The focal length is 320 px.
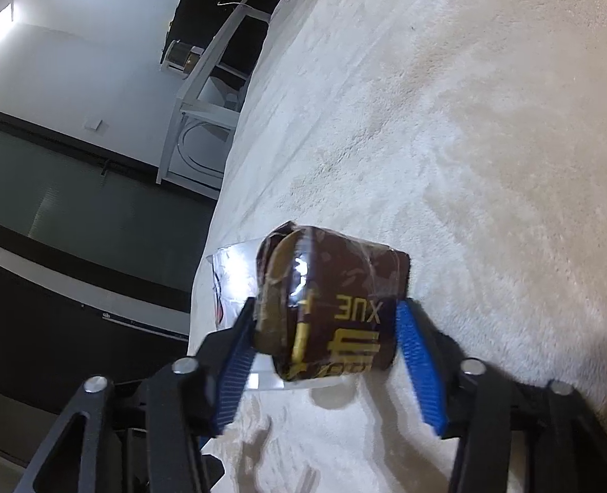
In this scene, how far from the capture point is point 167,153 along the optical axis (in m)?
1.223

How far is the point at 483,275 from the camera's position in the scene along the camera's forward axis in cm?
9.9

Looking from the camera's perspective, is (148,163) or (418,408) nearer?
(418,408)

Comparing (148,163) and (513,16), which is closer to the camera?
(513,16)

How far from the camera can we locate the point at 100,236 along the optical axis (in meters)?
1.301

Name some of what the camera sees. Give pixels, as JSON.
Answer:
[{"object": "large dark window", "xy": [64, 203]}]

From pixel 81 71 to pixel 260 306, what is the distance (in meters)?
2.241

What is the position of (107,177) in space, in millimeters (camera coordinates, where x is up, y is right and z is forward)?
(347, -1041, 1401)

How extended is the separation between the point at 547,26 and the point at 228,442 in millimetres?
456

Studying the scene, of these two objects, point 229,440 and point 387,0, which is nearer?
point 387,0

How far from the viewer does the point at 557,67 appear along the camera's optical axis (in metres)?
0.080

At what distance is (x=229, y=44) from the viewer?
1646 millimetres

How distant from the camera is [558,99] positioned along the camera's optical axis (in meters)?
0.080

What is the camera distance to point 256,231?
34.1 centimetres

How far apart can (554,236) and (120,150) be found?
6.059 feet

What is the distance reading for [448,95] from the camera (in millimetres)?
132

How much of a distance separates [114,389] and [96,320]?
1.253m

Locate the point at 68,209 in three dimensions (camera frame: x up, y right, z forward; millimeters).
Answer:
(163, -1174, 1238)
